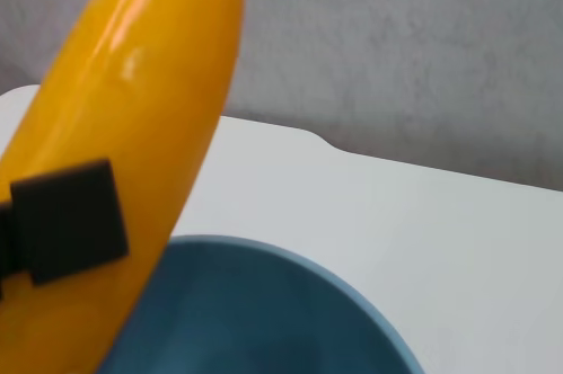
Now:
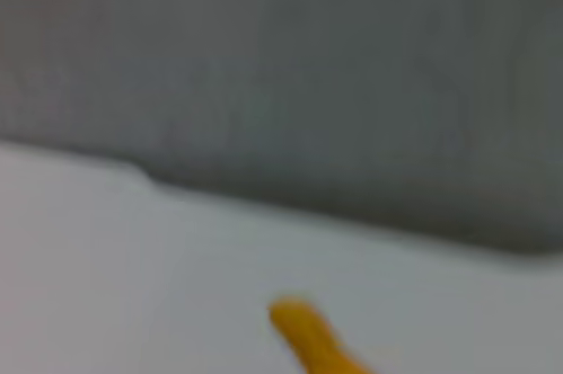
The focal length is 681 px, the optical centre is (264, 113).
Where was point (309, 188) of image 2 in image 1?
[511, 142]
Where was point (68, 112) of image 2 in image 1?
[237, 64]
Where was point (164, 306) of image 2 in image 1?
[364, 269]
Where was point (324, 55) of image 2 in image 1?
out of view
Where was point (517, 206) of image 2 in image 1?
out of view
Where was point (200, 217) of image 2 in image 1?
[386, 173]
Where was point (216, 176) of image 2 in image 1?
[398, 129]
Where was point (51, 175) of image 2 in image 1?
[223, 128]
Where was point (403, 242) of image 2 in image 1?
out of view
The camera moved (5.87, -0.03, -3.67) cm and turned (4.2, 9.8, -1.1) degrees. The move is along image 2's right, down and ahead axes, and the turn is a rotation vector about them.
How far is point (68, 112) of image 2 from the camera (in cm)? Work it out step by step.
In image 1: (237, 64)
Lens distortion: small
With the camera's turn undone = (237, 64) rotated by (-4.2, -9.8, 1.1) degrees = (119, 112)
Disparity in x = 119 − 68 = 51 px
Pixels from centre = 119 − 264 = -145 px
Depth = (focal length × move right − pixels from centre × move ahead) / disparity = (681 × 5.87 − (-145) × (-3.67)) / 51 = (3997.47 − 532.15) / 51 = 3465.32 / 51 = 67.9 cm
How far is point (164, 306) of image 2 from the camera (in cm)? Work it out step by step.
In image 1: (364, 269)
Lens distortion: small
With the camera's turn undone = (364, 269) rotated by (-4.2, -9.8, 1.1) degrees = (244, 322)
Disparity in x = 244 − 164 = 80 px
Pixels from centre = 244 − 264 = -20 px
Depth = (focal length × move right − pixels from centre × move ahead) / disparity = (681 × 5.87 − (-20) × (-3.67)) / 80 = (3997.47 − 73.4) / 80 = 3924.07 / 80 = 49.1 cm
